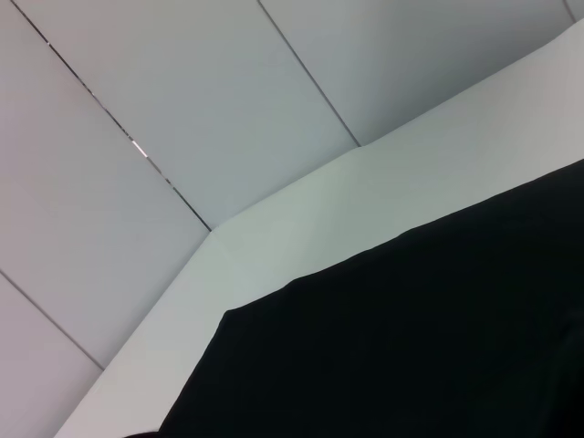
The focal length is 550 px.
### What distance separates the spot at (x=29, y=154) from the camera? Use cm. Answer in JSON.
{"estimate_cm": 94.8}

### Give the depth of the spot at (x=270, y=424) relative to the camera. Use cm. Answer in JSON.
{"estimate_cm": 48.0}

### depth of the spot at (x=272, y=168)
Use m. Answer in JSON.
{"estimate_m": 1.082}

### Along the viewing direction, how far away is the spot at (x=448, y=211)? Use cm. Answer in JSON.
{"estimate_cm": 58.8}

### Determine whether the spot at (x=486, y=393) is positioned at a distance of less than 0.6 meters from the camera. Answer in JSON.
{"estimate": true}

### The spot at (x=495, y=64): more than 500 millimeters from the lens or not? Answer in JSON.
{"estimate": true}

